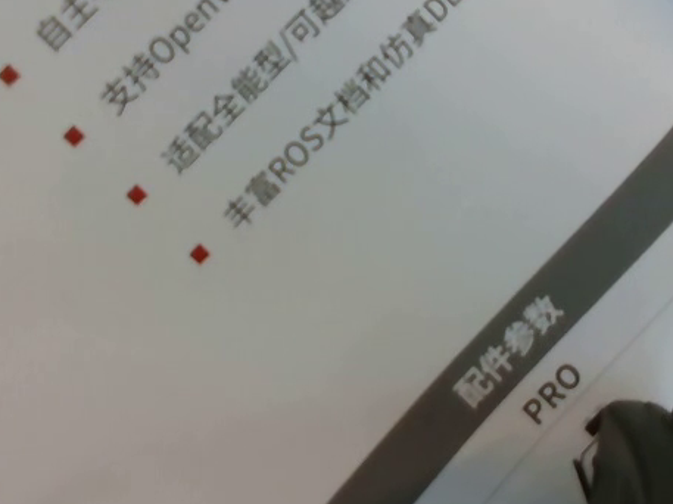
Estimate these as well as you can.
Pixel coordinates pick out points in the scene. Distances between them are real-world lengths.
Question: Tell me how far it is between pixel (567, 277) and pixel (510, 255).
Answer: ~0.9 cm

Question: Guess how far pixel (659, 121) is from the lens.
Answer: ~13.3 cm

Question: What's the range from the camera to pixel (451, 108)?
Answer: ~12.7 cm

Question: Is pixel (184, 100) less than 20 cm away from where the picture was taken? Yes or no?
Answer: yes

Question: In the actual world, pixel (451, 108) is how far from pixel (184, 100)?
Answer: ~3.8 cm

